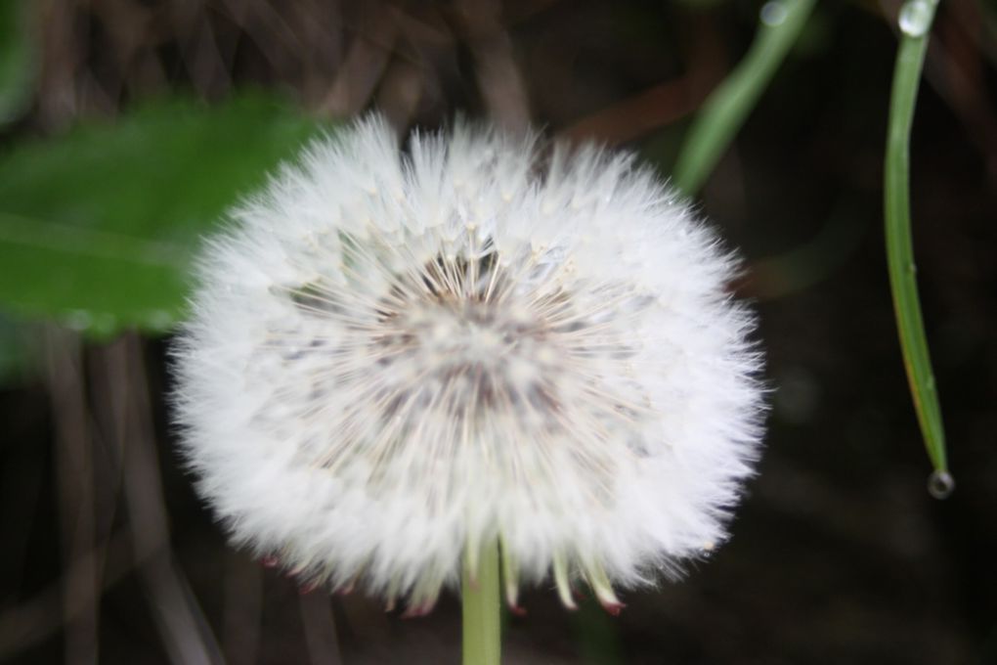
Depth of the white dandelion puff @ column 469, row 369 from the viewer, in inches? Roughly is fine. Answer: Approximately 4 inches.
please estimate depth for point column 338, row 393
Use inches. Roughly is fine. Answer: Approximately 4 inches.
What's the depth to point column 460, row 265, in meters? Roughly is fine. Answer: Approximately 0.10 meters.
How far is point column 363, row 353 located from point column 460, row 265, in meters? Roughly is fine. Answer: Approximately 0.01 meters.
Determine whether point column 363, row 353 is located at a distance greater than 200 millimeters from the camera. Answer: No.
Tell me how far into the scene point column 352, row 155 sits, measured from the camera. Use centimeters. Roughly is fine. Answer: Approximately 10 centimeters.
